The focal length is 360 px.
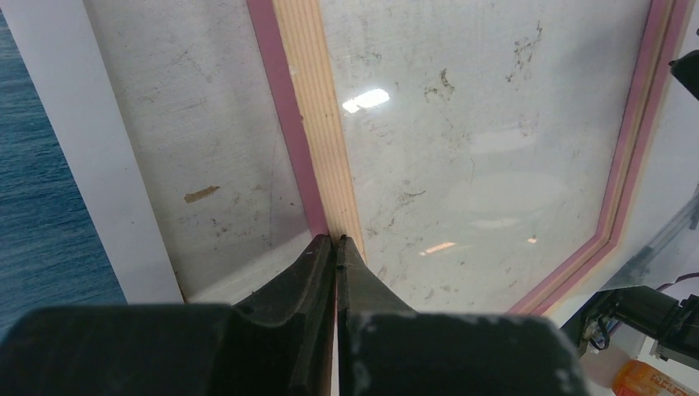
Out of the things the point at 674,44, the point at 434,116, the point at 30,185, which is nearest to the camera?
the point at 30,185

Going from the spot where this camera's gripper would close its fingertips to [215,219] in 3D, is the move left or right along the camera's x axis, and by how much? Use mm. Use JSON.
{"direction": "left", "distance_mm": 45}

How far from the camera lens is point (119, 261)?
11.6cm

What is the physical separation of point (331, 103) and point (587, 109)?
24.5 cm

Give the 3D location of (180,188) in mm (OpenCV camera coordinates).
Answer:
(-58, -5, 124)

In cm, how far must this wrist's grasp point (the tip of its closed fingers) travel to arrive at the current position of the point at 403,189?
5.8

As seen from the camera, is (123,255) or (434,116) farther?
(434,116)

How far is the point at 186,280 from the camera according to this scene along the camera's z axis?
0.14 metres

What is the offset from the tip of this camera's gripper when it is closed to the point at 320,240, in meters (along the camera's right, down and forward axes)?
(-0.005, -0.003, -0.016)

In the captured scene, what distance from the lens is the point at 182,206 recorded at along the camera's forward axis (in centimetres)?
12.7

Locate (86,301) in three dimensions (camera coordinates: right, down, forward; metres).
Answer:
(-0.085, 0.032, 0.116)

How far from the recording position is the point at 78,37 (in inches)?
3.60

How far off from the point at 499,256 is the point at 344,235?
0.18m

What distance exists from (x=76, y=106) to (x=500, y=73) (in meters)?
0.20

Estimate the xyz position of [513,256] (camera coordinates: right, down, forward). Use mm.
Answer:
(136, 44, 292)

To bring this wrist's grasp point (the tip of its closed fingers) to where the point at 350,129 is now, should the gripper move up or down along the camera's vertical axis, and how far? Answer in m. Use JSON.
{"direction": "up", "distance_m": 0.049}

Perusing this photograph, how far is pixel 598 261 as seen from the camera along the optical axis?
38.4 cm

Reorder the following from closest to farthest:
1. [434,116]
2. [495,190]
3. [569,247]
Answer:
[434,116]
[495,190]
[569,247]

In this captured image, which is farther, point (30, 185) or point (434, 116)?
point (434, 116)

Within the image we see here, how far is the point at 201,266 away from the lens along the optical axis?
0.14 metres

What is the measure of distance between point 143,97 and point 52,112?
2.3cm

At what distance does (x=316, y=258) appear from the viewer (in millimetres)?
111

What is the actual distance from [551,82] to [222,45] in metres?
0.21

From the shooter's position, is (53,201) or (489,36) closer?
(53,201)

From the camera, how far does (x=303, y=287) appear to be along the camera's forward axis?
89 millimetres

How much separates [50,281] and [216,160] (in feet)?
0.20

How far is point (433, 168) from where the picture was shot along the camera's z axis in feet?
0.64
